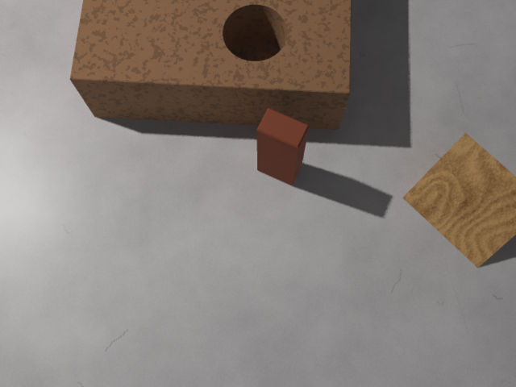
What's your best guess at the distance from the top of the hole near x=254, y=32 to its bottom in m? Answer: 0.04
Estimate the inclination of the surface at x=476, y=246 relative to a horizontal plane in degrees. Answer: 38
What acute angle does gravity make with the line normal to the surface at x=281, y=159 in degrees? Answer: 90
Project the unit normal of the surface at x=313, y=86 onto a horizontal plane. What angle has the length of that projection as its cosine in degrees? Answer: 88
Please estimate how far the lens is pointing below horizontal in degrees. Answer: 73
